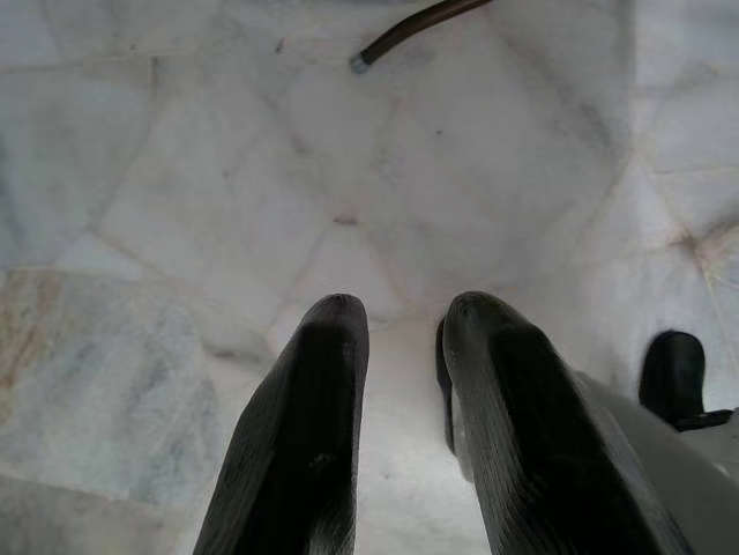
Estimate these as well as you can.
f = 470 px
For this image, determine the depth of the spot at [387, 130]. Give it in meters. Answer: 0.672 m
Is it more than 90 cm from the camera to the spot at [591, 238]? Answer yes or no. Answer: no
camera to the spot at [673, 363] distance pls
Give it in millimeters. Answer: 611 mm
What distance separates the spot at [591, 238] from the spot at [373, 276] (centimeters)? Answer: 30.4 cm
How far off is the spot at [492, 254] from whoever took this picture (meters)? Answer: 0.651 m
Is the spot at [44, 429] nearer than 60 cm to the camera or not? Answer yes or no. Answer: no
